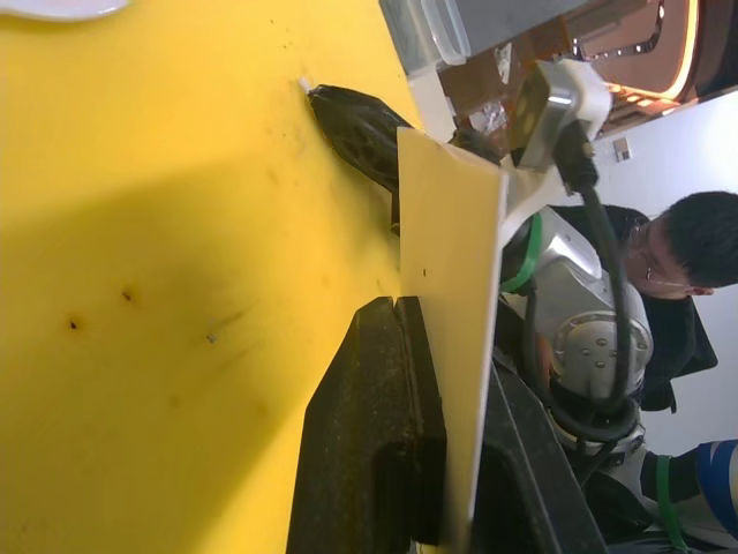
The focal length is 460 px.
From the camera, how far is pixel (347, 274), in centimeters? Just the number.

21.8

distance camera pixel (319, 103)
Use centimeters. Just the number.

22.2

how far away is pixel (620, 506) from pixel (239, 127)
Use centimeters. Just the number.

32.1

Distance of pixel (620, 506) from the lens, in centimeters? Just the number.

29.6

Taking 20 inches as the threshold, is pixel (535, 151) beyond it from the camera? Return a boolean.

False

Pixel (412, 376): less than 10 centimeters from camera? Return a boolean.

True

